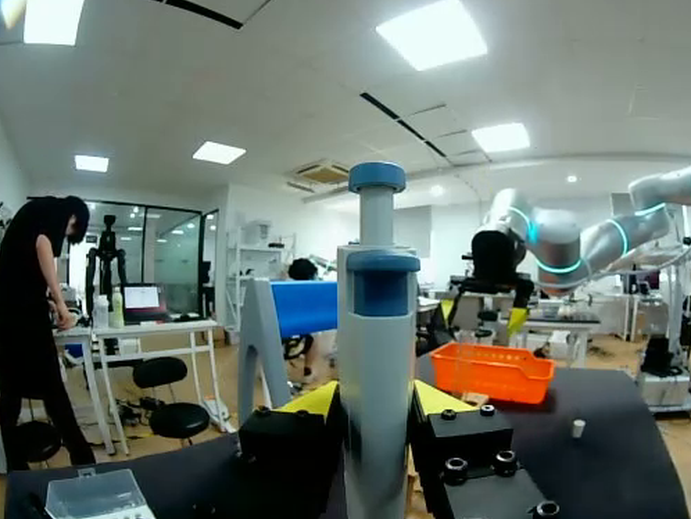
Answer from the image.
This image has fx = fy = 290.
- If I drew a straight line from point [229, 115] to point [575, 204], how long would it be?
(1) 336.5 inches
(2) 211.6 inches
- (2) 211.6 inches
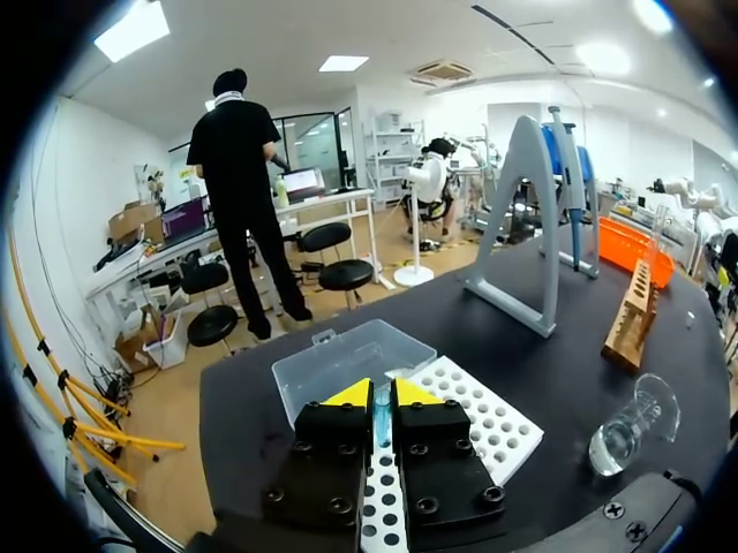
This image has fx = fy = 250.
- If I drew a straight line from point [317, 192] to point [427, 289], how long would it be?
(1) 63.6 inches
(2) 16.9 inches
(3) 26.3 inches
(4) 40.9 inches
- (1) 63.6 inches
